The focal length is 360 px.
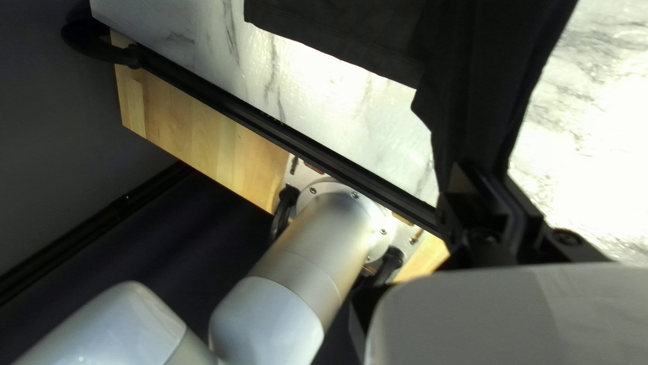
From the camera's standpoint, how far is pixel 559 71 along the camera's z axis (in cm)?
27.0

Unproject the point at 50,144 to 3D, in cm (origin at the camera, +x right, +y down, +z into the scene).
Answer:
(-39.8, -6.8, 52.6)

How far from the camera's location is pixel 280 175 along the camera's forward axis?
1.558ft

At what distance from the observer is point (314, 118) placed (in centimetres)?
39.5

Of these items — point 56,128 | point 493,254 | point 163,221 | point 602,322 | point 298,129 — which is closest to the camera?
point 602,322

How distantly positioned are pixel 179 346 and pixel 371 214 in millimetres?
244

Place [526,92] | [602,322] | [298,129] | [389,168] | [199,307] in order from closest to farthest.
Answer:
[602,322], [526,92], [389,168], [298,129], [199,307]

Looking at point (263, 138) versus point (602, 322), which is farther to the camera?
point (263, 138)

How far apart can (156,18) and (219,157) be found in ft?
0.60

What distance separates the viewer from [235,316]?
32.1 centimetres

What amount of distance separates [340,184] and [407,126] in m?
0.11

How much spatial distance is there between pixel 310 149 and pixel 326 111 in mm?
50

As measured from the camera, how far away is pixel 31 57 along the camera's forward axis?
0.44m

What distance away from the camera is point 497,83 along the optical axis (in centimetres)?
13.1

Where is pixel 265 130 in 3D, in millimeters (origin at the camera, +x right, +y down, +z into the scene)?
(-71, -70, 425)

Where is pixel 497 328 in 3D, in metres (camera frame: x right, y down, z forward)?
(0.031, 0.024, 0.065)

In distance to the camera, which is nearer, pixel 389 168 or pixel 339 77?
pixel 339 77

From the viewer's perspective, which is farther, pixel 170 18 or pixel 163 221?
pixel 163 221

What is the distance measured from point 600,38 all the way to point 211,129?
41.8cm

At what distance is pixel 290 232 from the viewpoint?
0.38 metres

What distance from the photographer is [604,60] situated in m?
0.25

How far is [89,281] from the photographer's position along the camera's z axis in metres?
0.62

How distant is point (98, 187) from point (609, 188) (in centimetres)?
73.2
